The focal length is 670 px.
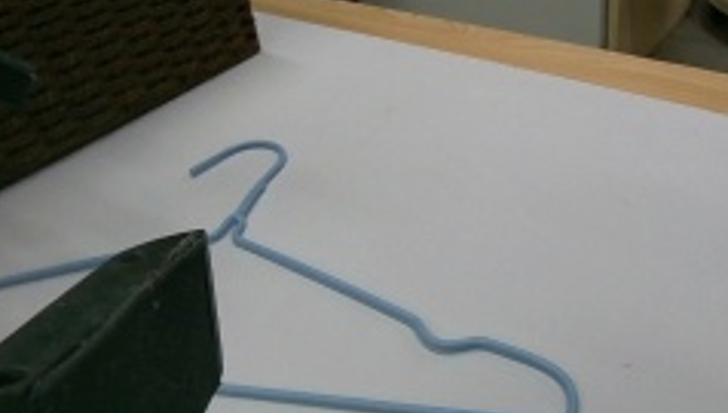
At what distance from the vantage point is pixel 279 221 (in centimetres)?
39.4

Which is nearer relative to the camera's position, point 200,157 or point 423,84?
point 200,157

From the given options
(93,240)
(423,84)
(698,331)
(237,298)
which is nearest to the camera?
(698,331)

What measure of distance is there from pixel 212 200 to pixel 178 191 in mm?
29

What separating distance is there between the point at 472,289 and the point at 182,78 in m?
0.325

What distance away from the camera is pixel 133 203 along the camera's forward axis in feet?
1.432

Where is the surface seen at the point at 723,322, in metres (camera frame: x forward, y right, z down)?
(0.273, 0.158, 0.051)

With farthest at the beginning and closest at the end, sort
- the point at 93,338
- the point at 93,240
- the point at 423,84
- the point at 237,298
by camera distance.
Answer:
the point at 423,84 → the point at 93,240 → the point at 237,298 → the point at 93,338

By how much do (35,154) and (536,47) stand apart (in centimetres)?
38.9

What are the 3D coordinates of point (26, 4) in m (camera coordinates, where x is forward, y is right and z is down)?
(0.450, -0.209, -0.126)

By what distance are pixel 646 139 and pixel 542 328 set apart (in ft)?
0.556

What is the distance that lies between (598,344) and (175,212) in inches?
10.30

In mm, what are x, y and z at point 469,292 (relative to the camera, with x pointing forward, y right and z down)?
(320, 52, 42)

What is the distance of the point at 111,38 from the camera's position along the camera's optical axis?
1.625 ft

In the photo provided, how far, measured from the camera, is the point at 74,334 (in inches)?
2.70

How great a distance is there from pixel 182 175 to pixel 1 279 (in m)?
0.116

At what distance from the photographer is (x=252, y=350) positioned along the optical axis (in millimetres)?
317

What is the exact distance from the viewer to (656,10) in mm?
1651

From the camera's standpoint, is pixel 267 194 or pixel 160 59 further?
pixel 160 59

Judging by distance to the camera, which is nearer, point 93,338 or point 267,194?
point 93,338

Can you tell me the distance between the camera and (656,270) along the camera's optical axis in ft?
1.006

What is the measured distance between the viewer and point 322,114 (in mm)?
489

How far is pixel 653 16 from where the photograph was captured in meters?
1.639
